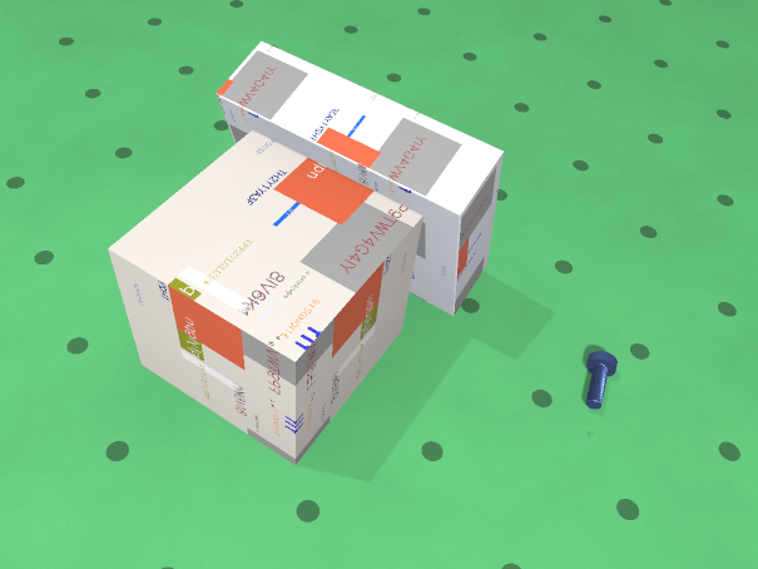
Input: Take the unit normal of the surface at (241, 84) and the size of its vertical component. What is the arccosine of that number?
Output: approximately 16°
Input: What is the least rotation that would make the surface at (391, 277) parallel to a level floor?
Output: approximately 90°
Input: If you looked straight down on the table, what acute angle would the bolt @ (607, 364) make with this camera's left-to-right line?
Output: approximately 70°
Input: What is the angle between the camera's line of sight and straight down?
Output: approximately 40°
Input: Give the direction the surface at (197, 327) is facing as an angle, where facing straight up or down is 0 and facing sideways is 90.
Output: approximately 90°
